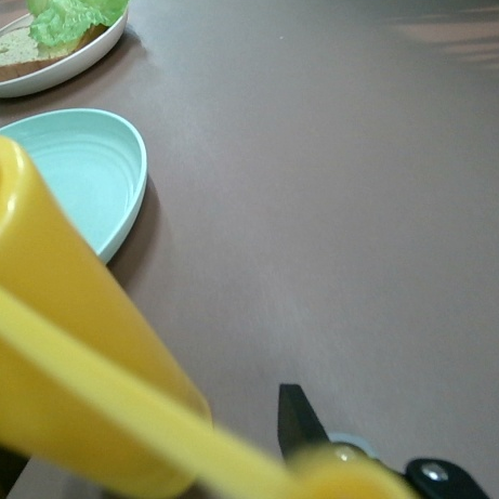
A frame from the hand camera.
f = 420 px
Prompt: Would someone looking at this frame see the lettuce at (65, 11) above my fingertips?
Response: yes

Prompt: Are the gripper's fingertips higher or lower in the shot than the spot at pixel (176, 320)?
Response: lower

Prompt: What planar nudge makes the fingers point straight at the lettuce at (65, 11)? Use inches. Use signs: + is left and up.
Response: 4.6, 10.3

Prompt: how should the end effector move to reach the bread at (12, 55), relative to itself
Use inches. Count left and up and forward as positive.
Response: 7.0, 8.8, 12.1

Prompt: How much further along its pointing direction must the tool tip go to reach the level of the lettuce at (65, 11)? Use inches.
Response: 11.6

